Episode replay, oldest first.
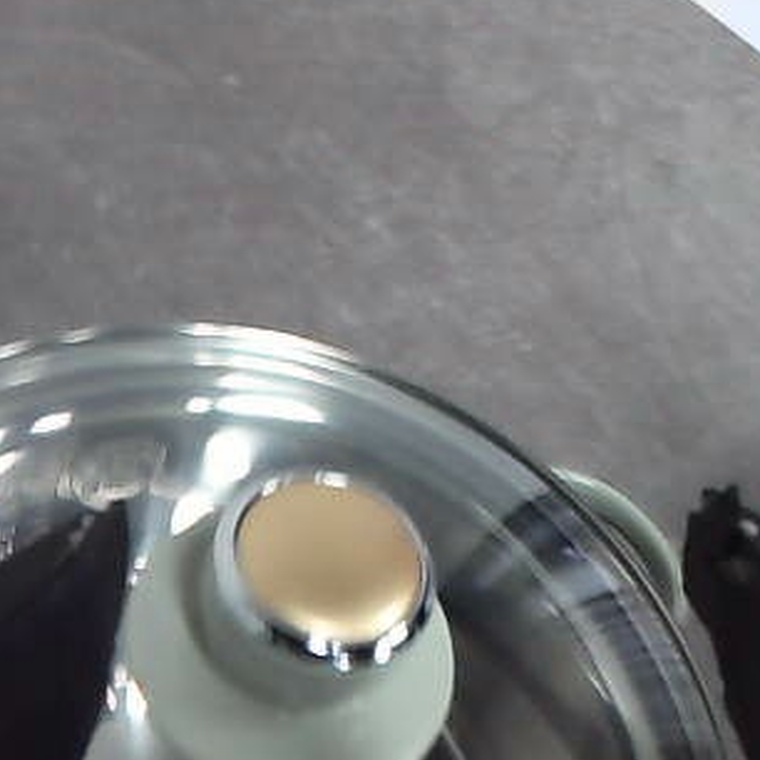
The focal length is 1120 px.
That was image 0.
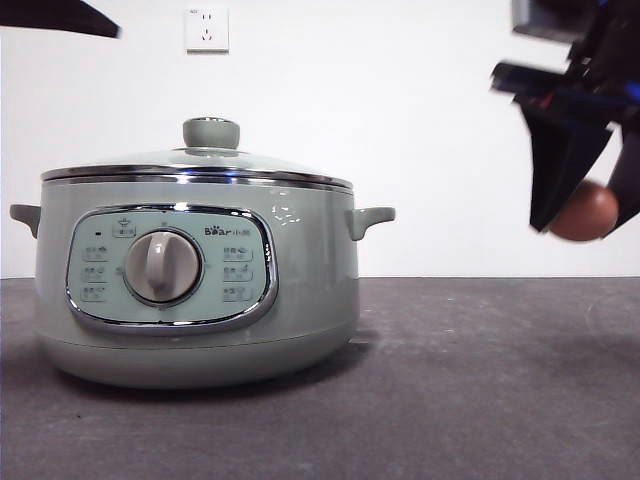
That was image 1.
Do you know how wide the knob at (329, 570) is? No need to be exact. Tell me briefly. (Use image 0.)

Edge to edge, the knob at (329, 570) spans 40 mm.

